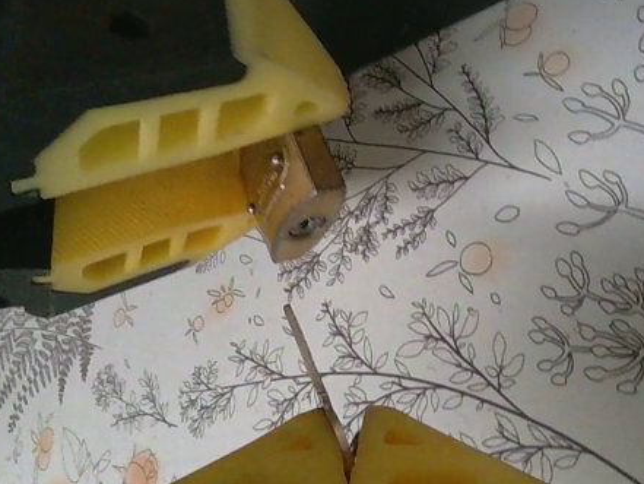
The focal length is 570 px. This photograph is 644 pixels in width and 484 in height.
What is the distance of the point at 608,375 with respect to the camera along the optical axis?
0.120 m

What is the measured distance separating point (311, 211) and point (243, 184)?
0.072ft

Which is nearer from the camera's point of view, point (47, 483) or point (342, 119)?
point (342, 119)

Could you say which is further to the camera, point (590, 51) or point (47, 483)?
point (47, 483)

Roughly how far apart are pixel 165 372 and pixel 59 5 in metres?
0.159

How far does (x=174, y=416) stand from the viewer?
0.674 ft

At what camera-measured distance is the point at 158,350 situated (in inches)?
8.72

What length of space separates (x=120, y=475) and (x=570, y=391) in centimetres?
16.9

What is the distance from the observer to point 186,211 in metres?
0.125

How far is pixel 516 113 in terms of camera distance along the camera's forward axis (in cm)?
14.9

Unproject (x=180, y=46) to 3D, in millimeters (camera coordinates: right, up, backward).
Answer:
(-21, 29, -85)

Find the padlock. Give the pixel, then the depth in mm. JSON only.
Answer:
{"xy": [292, 199], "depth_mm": 119}

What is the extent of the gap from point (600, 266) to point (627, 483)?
1.77 inches

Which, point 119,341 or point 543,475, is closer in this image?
point 543,475

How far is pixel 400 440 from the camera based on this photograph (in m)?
0.081

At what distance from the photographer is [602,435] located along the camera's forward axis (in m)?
0.118

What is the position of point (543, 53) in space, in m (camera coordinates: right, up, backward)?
(0.059, 0.050, -0.148)

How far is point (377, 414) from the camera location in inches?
3.51

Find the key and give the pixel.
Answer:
(313,366)
